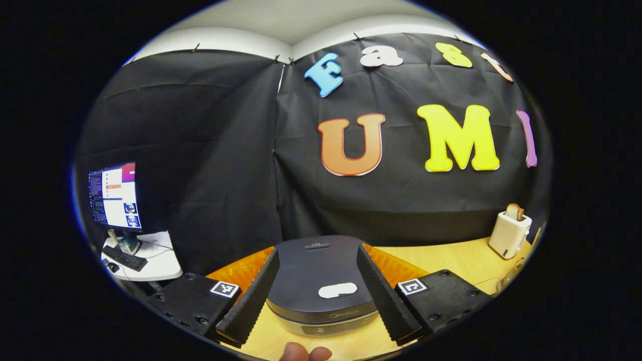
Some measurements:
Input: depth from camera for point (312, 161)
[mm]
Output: 729mm
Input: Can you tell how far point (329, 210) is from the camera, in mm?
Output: 679mm
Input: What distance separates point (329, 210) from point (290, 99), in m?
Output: 0.745m
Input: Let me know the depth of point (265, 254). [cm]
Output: 13.2cm
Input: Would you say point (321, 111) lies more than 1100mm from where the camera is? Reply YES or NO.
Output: NO
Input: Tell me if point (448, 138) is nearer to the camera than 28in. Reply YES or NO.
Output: YES
